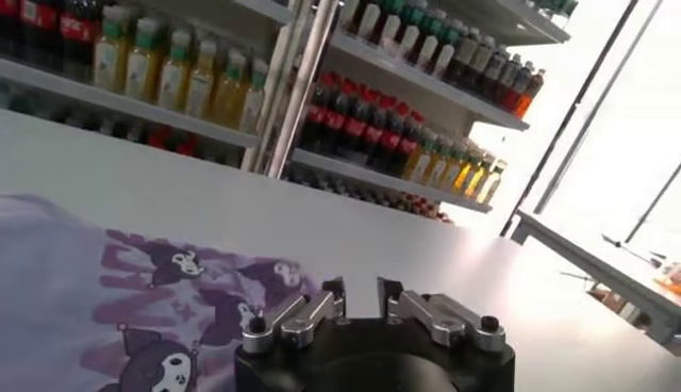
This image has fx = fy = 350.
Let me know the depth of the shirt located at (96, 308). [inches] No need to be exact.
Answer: around 9 in
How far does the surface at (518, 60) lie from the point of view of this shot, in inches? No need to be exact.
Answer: around 50 in
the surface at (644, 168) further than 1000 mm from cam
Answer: yes
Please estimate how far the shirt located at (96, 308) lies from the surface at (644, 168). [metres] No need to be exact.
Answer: around 3.30 m
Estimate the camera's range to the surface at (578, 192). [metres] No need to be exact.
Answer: around 2.44 m
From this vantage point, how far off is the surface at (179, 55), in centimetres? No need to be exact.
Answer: around 90 cm
